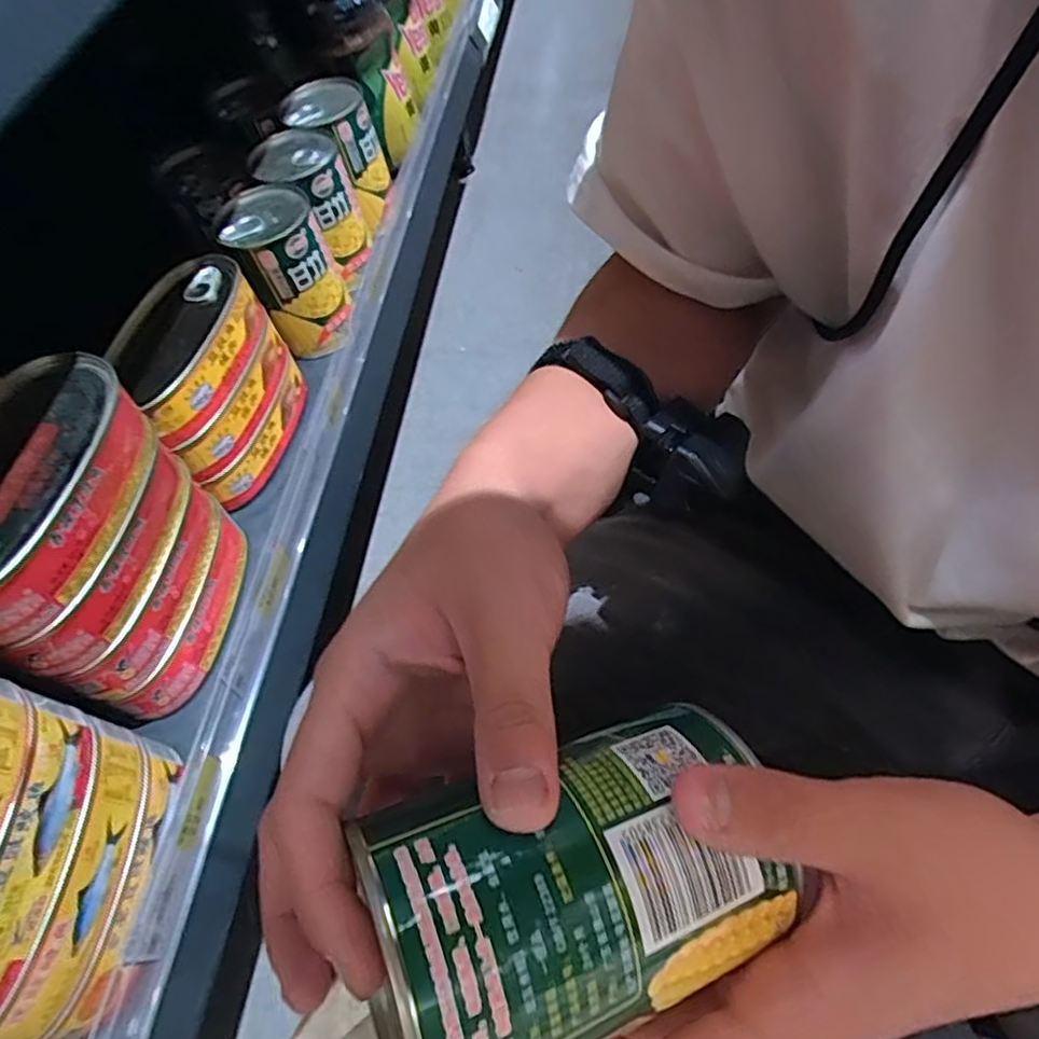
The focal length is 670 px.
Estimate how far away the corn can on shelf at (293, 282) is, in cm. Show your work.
Edge pixels: (236, 195), (339, 347)
True size ~ 14.8 cm
Apparent size = sqrt((339 - 236)**2 + (347 - 195)**2) = 184 px
Depth = focal length * true size / apparent size = 670 * 14.8 / 184 = 53.9 cm
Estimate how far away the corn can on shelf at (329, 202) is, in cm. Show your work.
Edge pixels: (264, 141), (368, 258)
True size ~ 13.4 cm
Apparent size = sqrt((368 - 264)**2 + (258 - 141)**2) = 157 px
Depth = focal length * true size / apparent size = 670 * 13.4 / 157 = 57.2 cm
